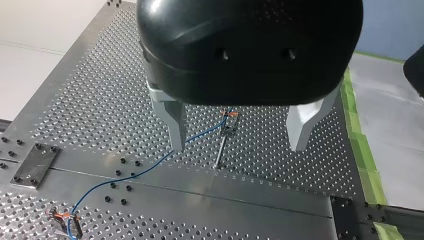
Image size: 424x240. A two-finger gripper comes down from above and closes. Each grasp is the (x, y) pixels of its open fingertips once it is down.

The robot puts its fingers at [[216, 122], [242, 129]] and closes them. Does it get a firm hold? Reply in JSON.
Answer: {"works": true}

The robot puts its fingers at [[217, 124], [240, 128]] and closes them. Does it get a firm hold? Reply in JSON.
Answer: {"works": true}

